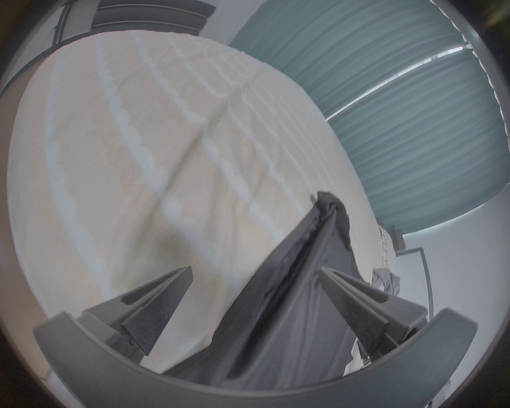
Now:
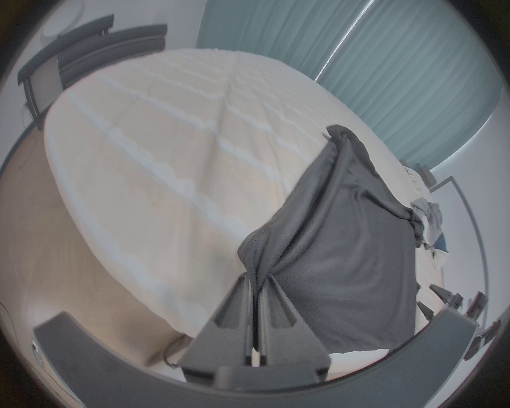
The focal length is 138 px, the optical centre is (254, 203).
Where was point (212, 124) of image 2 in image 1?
[168, 170]
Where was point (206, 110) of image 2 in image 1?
[171, 141]
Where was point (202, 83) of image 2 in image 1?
[194, 91]
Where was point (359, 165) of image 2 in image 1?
[336, 238]
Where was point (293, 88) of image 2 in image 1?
[302, 125]
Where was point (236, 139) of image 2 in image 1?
[190, 203]
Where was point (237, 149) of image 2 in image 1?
[185, 222]
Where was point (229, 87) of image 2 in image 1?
[224, 107]
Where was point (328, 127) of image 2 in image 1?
[319, 192]
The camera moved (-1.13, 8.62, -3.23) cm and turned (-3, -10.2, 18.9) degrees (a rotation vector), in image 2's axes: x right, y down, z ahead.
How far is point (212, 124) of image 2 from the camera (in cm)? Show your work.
Match in image 1: (168, 170)
Lens distortion: too large to triangulate
Depth by eye ≈ 15.2 cm
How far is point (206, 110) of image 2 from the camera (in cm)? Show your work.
Match in image 1: (171, 141)
Lens distortion: too large to triangulate
Depth by eye ≈ 16.1 cm
